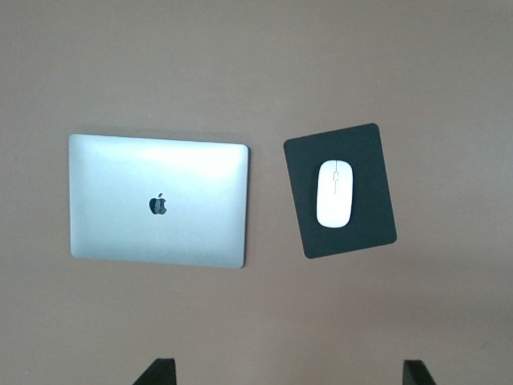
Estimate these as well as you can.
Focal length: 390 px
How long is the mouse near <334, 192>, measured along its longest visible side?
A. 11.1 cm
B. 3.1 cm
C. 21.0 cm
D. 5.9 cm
A
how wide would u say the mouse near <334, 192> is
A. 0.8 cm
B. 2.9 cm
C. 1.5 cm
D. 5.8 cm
D
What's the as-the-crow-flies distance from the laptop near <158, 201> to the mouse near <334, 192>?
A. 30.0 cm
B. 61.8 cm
A
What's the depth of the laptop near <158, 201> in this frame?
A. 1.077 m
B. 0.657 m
B
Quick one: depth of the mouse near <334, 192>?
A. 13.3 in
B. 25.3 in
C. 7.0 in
B
